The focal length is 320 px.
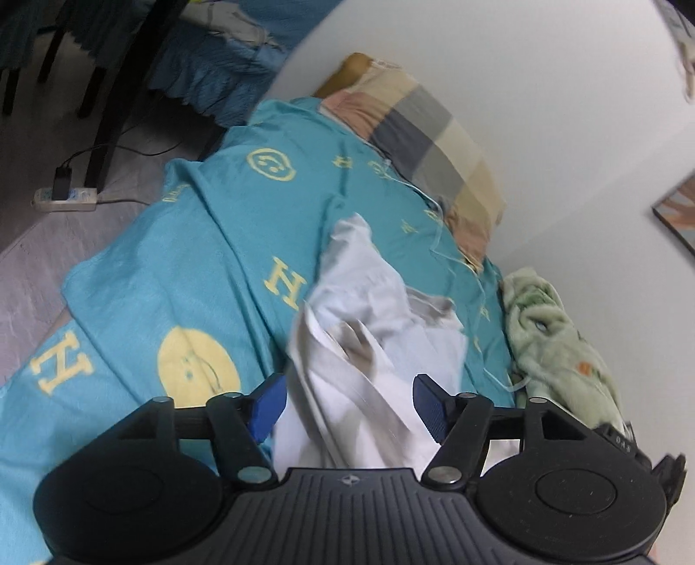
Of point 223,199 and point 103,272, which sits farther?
point 223,199

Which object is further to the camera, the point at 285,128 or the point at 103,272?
the point at 285,128

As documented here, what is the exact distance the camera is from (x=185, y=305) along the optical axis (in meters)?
0.233

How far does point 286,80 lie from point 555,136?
1.092 meters

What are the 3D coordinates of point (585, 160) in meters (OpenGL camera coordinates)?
(1.021, 0.624, -1.036)

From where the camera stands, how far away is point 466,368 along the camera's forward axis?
549 mm

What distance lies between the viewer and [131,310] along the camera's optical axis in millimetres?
195

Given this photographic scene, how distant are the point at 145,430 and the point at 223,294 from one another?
200mm

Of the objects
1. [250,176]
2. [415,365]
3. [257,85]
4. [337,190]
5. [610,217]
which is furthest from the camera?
[610,217]

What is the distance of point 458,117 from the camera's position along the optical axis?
1026 millimetres

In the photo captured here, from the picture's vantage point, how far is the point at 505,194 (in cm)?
121.4

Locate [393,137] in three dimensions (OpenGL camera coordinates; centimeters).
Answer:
(12.1, 47.2, -83.7)

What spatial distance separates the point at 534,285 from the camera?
3.065ft

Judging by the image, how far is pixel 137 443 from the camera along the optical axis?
0.062 meters

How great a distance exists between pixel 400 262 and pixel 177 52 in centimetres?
77.5

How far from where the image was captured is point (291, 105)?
60.2 centimetres

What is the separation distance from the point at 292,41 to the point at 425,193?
0.739 m

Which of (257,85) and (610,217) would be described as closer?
(257,85)

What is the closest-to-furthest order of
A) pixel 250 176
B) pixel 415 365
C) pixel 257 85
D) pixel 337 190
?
pixel 415 365, pixel 250 176, pixel 337 190, pixel 257 85

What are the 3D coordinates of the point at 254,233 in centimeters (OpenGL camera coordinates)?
(-10.3, 7.5, -33.0)

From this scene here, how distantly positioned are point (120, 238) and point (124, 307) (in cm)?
10.5

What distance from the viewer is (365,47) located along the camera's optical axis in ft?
2.917

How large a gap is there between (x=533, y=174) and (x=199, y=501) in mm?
1464
